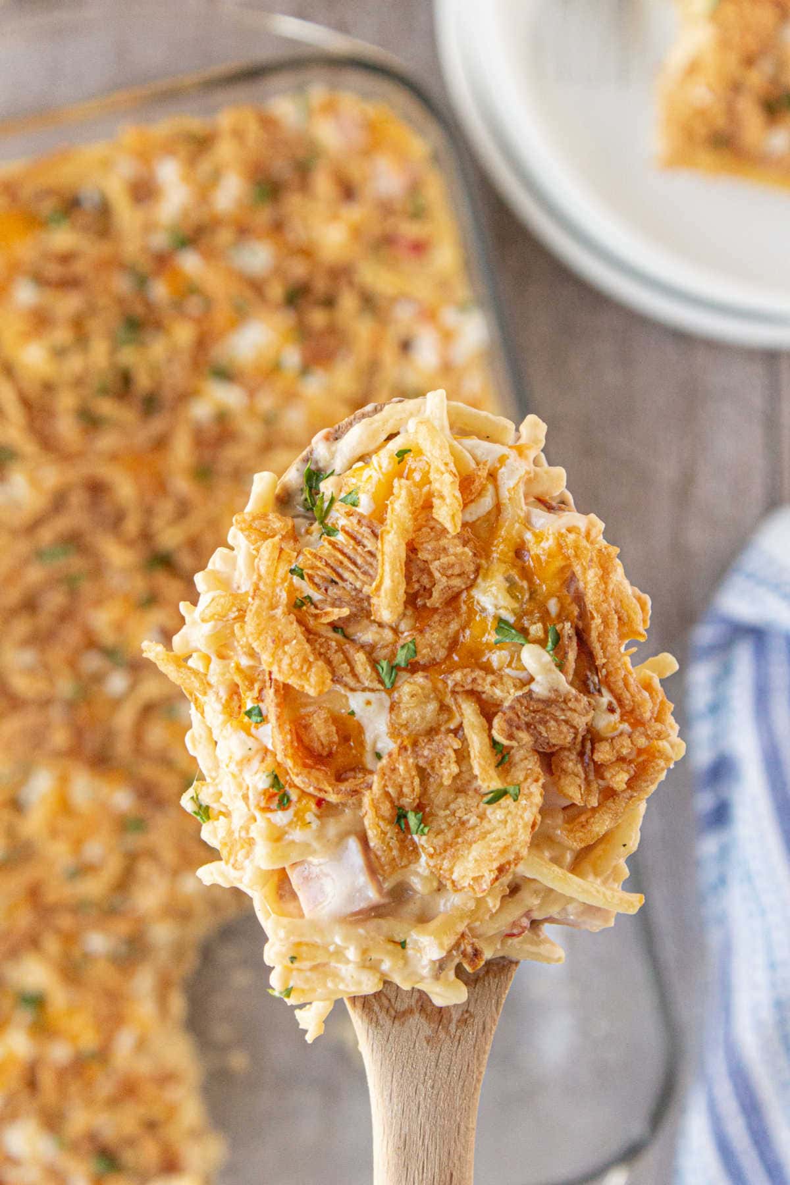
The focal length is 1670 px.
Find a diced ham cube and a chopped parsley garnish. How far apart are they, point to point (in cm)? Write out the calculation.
Diced ham cube: pixel (338, 882), depth ≈ 26.2 cm
Chopped parsley garnish: pixel (318, 499), depth ≈ 27.0 cm
Gap in the image plane ≈ 6.1 cm
Depth gap = 27.0 - 26.2 = 0.8 cm
Distance = sqrt(gap in the image plane^2 + depth gap^2) = sqrt(6.1^2 + 0.8^2) = 6.2 cm
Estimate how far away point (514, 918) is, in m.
0.269
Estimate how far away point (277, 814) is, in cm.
25.9
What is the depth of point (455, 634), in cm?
26.5
